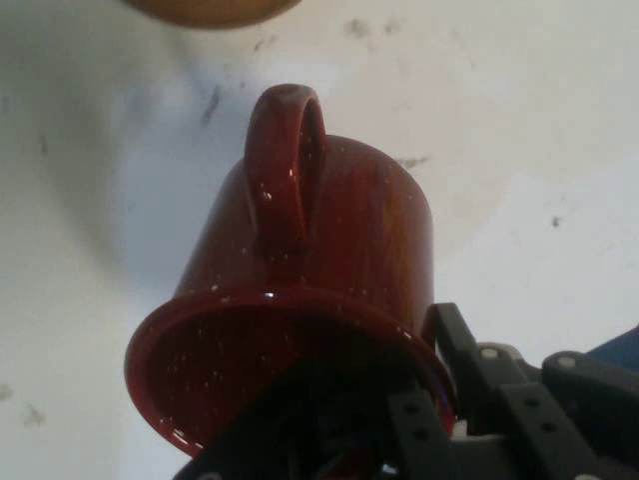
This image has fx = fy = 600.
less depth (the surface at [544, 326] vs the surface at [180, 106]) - the surface at [180, 106]
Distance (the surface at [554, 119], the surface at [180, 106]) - 9 inches
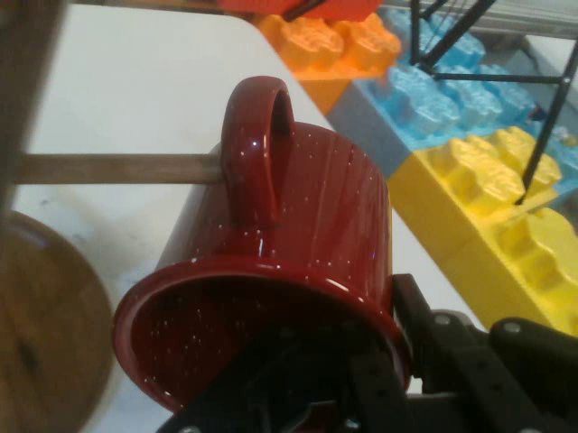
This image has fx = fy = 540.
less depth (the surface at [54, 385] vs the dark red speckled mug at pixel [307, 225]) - the dark red speckled mug at pixel [307, 225]
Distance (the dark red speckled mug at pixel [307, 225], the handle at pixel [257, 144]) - 1 inch
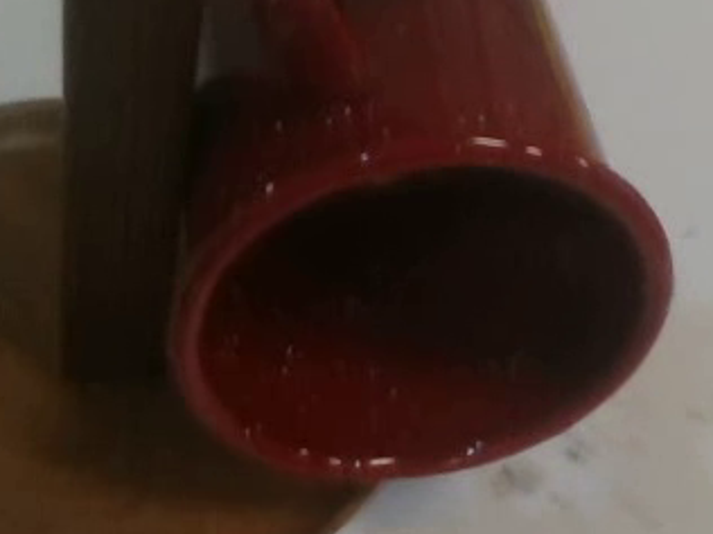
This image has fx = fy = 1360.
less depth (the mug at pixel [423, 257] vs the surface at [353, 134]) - the surface at [353, 134]
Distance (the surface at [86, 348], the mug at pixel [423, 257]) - 3 inches
